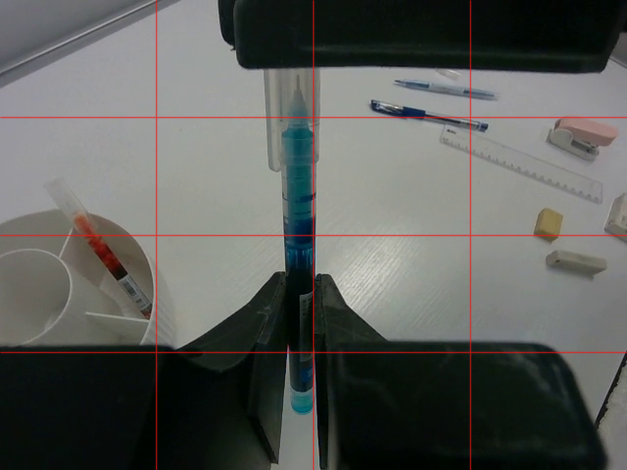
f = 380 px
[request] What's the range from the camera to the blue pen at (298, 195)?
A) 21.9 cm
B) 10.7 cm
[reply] B
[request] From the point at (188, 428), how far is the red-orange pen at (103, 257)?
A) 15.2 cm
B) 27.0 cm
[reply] B
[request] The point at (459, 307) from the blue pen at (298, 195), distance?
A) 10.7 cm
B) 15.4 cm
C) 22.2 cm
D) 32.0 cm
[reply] D
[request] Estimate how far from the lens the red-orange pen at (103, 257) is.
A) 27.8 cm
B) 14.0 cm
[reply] A
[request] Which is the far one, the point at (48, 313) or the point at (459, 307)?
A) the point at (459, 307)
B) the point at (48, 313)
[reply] A
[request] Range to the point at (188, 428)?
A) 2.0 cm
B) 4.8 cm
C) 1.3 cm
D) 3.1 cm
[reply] B
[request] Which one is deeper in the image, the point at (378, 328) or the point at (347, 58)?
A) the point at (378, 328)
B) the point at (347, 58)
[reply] A
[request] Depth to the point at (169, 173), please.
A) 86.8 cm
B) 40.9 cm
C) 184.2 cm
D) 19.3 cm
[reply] B
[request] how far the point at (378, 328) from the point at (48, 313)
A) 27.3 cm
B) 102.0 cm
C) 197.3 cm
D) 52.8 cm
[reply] A
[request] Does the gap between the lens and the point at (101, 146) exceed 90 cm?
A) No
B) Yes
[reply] A
